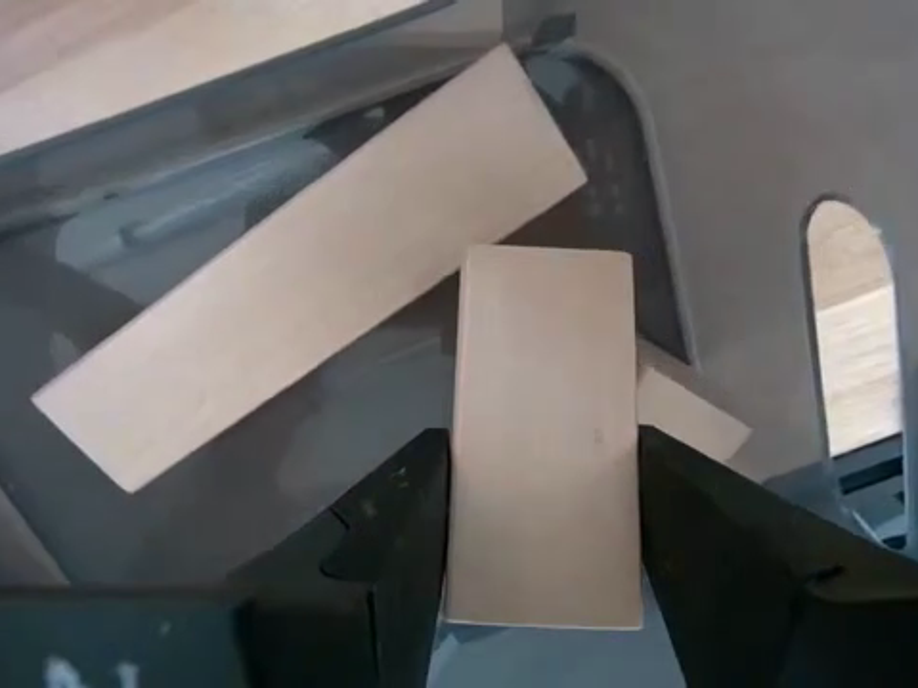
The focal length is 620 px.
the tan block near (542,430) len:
6.0 centimeters
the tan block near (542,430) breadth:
2.9 centimeters
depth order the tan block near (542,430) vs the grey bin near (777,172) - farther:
The grey bin
